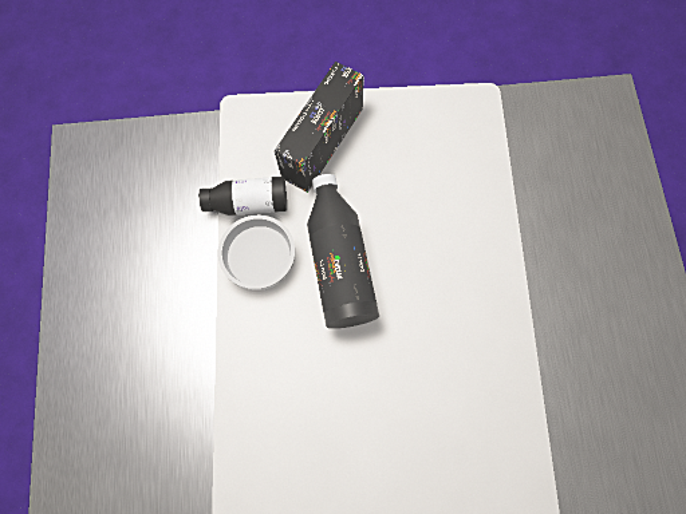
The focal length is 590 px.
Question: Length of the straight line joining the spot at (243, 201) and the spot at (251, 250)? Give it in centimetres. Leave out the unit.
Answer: 6.3

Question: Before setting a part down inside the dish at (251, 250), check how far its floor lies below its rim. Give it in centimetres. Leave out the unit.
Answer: 2.0

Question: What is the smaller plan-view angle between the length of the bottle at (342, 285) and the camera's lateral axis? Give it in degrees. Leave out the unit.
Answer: 79

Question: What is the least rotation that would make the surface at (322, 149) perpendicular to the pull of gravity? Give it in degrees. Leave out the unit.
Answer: 89

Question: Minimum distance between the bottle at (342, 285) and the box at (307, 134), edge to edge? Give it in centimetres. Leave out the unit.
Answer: 0.6

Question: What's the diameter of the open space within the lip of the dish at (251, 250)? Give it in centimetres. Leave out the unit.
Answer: 8.5

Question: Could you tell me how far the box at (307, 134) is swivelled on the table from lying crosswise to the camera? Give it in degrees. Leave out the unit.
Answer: 59

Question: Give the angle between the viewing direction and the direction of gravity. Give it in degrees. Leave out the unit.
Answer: 17

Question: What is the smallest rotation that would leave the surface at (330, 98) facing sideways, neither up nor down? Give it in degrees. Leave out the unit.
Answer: 90

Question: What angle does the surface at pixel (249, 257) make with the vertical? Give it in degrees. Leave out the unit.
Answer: 90

